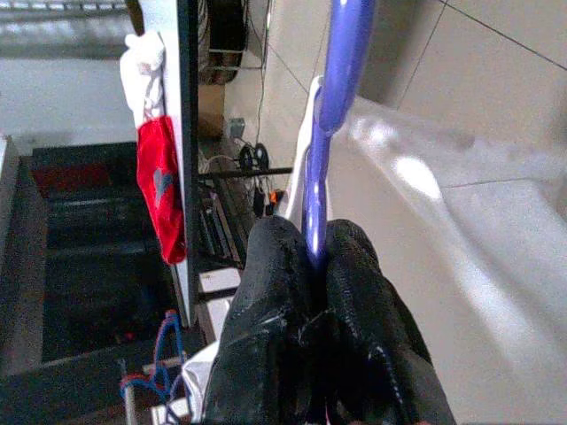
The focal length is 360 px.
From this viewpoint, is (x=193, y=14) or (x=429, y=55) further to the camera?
(x=429, y=55)

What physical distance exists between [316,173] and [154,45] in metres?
0.755

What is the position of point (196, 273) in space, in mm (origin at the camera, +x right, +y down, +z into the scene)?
(-235, 169, 970)

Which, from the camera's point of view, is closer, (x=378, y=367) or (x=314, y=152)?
(x=378, y=367)

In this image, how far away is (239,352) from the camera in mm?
58

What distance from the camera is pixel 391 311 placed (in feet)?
0.206

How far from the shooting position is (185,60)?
558 mm

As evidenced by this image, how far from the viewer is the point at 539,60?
717mm

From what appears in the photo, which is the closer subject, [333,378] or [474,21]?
[333,378]

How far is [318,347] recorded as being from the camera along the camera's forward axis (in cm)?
6.2

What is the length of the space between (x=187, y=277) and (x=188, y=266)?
0.059 meters

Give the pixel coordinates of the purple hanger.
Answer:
[341, 80]

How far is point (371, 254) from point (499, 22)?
0.928m

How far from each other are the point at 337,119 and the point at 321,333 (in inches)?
1.52

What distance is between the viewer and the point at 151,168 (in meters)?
0.792

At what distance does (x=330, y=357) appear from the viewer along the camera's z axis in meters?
0.064

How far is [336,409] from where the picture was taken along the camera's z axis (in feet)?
0.205

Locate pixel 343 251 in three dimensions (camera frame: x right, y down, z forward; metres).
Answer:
(0.012, 0.009, 0.075)
